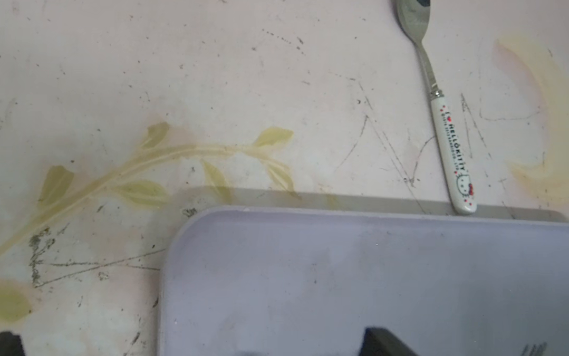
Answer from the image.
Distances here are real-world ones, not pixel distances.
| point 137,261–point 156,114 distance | 0.08 metres |
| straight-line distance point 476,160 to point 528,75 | 0.12 metres |
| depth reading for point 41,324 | 0.14 metres |
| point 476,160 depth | 0.33 metres |
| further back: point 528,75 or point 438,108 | Point 528,75 |
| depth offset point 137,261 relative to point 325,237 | -0.07 metres |
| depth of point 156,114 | 0.19 metres |
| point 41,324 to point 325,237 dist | 0.16 metres |
